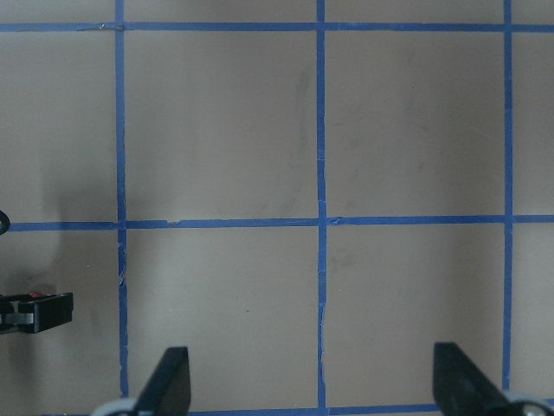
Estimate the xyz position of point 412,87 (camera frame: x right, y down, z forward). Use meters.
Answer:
(0.164, -0.148, 0.491)

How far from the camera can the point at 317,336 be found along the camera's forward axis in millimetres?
497

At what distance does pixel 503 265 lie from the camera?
0.503 m

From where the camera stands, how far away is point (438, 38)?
48.9cm

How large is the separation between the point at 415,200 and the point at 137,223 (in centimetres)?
33.9

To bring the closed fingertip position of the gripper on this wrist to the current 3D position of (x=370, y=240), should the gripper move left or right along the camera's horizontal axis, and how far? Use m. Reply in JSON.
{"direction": "right", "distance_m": 0.101}

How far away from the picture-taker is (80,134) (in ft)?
1.564

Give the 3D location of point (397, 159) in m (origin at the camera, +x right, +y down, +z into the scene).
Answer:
(0.146, -0.061, 0.493)

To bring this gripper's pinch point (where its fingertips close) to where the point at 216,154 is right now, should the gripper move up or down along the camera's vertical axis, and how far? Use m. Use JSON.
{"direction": "up", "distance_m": 0.123}

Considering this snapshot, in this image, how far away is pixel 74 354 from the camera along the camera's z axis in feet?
1.590

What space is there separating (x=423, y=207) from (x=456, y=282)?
104 millimetres

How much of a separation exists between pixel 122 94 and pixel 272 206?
0.728 ft

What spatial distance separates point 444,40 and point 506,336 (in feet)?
1.239

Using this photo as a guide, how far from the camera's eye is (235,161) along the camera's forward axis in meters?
0.485

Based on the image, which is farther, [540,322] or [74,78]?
[540,322]

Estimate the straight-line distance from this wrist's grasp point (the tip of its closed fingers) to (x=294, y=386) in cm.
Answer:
37.3

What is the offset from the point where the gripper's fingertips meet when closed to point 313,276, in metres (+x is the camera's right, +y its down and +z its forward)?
(0.031, 0.025, 0.333)

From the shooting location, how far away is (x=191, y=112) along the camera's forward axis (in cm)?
48.1

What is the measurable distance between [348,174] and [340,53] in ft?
0.481

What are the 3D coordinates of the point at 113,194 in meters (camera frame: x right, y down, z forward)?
(-0.196, -0.017, 0.480)

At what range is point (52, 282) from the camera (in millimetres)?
481

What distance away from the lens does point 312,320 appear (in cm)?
49.6

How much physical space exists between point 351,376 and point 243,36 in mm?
435
